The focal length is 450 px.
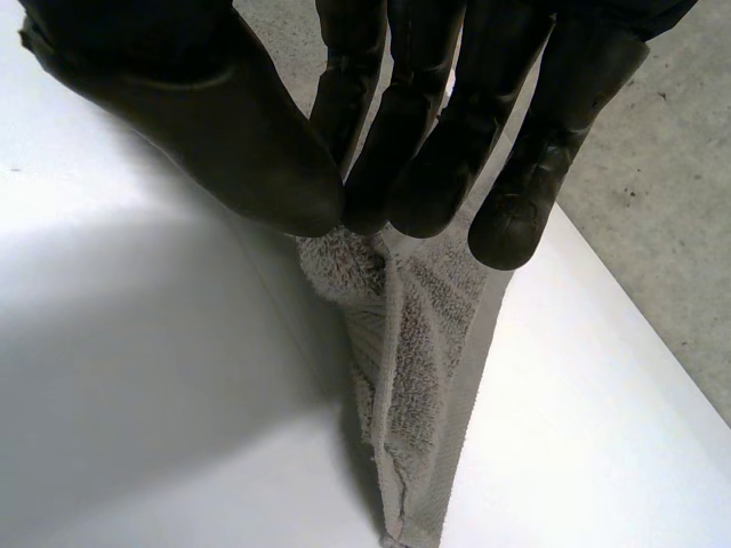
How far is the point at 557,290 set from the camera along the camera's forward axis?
1.319ft

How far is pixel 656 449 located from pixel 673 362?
0.246m

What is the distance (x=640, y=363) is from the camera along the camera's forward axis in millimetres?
440

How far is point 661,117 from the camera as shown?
0.531 m

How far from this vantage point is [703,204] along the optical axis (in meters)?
0.519

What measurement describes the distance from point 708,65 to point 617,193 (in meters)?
0.161

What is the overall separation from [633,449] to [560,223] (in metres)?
0.313

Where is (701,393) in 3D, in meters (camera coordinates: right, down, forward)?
(0.414, 0.150, 0.543)

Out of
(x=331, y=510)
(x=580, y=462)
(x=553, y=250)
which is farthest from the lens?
(x=553, y=250)

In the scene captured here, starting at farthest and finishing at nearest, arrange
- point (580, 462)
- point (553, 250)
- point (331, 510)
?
point (553, 250) > point (580, 462) > point (331, 510)

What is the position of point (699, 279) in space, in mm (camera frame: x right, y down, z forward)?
(403, 11, 532)

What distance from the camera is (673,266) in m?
0.546

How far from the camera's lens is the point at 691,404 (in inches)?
18.81

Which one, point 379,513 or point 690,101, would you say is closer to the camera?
point 379,513

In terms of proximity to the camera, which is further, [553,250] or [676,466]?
[553,250]

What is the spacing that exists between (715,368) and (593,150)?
0.304 m

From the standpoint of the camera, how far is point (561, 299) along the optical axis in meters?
0.395

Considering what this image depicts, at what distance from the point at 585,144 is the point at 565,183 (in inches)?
2.12

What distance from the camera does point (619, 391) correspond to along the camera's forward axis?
35.8 centimetres

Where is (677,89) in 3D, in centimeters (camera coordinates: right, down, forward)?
(36.8, -21.0, 51.8)

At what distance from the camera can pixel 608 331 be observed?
431 millimetres

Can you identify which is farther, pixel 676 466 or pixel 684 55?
pixel 684 55

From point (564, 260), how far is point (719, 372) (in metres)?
0.256
